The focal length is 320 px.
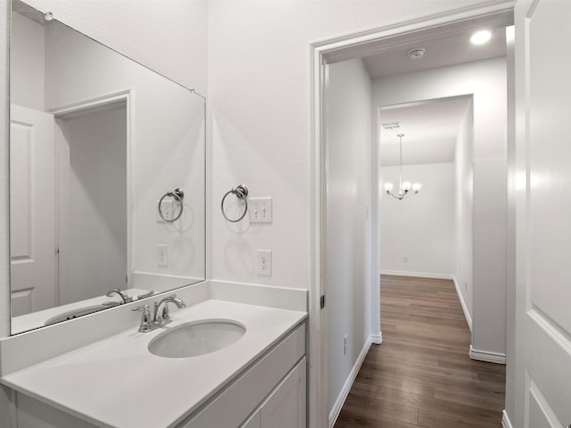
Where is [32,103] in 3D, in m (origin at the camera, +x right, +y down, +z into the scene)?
(-0.77, -0.34, 0.94)

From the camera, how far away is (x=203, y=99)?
1603 mm

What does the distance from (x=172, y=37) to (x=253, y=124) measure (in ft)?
1.74

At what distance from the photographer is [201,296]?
61.0 inches

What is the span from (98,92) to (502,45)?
9.66 ft

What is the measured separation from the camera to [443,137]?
5137mm

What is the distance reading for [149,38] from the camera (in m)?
1.31

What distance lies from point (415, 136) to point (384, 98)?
214cm

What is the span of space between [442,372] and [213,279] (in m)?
2.11

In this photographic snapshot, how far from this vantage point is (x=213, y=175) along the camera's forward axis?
162cm

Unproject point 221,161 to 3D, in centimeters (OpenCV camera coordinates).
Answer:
(-33, -26, 160)

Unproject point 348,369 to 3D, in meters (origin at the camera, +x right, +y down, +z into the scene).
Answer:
(0.46, 1.15, 2.36)

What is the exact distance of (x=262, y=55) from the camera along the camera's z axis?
1.50 metres

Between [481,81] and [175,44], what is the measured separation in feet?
8.80

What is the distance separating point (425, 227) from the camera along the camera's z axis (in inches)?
261

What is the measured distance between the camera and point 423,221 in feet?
21.8

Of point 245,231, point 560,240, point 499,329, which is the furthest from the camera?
point 499,329

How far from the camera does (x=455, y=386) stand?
93.9 inches

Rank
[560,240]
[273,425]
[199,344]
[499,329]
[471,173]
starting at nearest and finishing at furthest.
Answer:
[560,240]
[273,425]
[199,344]
[499,329]
[471,173]

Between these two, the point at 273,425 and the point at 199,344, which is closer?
the point at 273,425

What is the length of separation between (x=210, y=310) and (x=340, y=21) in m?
1.39

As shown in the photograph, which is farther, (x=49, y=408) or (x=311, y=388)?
(x=311, y=388)

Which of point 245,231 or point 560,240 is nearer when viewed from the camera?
point 560,240
